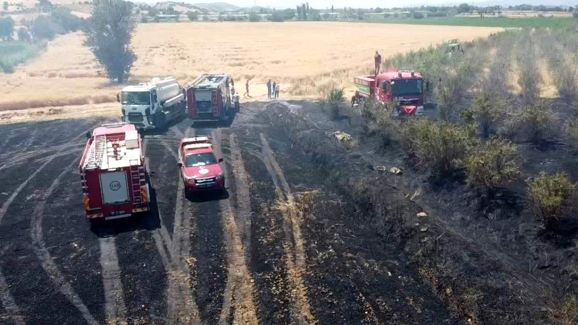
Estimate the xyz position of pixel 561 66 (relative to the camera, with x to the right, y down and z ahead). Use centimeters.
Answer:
(1967, -697, 3334)

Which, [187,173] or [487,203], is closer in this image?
[487,203]

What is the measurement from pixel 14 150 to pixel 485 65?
35.8m

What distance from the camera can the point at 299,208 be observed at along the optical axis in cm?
1771

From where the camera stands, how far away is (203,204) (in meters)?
18.5

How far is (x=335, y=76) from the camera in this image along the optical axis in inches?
1939

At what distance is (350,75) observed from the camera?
161 ft

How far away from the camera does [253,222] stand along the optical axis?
16.7 meters

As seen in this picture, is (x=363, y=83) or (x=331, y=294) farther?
(x=363, y=83)

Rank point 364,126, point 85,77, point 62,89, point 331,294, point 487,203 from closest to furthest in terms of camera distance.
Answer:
1. point 331,294
2. point 487,203
3. point 364,126
4. point 62,89
5. point 85,77

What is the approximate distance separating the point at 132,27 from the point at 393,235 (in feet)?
153

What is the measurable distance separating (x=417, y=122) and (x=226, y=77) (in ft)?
58.9

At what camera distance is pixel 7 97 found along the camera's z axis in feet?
133

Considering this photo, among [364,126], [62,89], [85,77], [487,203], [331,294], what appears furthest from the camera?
[85,77]

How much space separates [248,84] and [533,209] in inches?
1473

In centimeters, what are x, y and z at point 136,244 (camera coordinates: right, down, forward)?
(-518, 278, 1531)

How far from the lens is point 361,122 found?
28371 millimetres

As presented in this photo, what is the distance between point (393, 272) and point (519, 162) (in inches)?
330

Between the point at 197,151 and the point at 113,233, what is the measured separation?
5658 mm

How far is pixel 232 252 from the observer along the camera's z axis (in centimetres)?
1465

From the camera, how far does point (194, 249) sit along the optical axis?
587 inches

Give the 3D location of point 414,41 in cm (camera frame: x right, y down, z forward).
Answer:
(2135, -2072, 7795)

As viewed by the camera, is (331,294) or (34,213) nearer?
(331,294)
